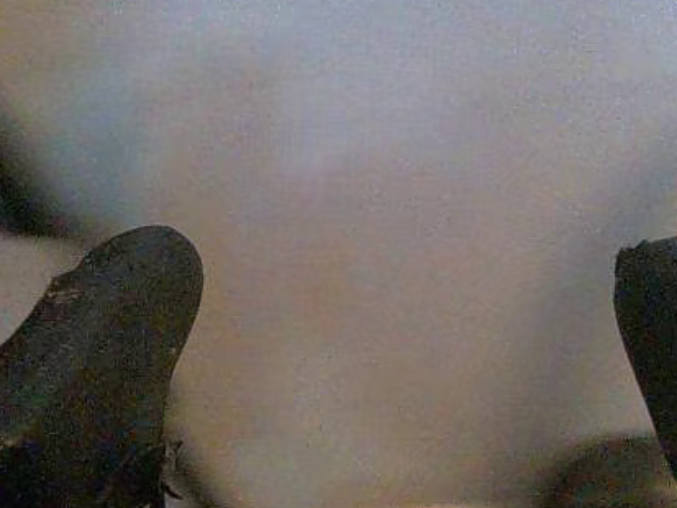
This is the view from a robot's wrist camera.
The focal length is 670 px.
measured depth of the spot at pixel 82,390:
68mm
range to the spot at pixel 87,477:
70mm
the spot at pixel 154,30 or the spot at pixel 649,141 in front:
the spot at pixel 154,30
